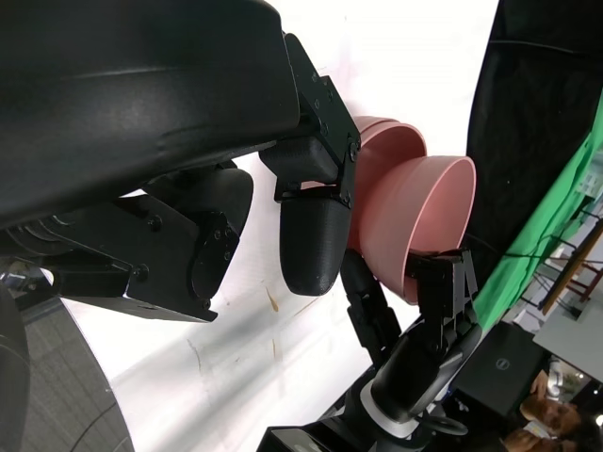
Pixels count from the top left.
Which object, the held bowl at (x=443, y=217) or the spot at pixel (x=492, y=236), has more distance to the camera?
The spot at pixel (x=492, y=236).
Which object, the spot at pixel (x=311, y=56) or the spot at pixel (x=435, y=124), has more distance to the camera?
The spot at pixel (x=435, y=124).
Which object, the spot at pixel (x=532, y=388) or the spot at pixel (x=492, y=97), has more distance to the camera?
The spot at pixel (x=532, y=388).
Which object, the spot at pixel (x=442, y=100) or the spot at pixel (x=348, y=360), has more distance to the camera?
The spot at pixel (x=348, y=360).
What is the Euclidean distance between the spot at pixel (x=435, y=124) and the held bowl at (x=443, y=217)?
7.3 inches.
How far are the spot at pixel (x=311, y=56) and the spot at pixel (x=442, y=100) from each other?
9.5 inches.
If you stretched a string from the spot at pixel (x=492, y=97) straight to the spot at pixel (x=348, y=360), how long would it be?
25.0 inches.
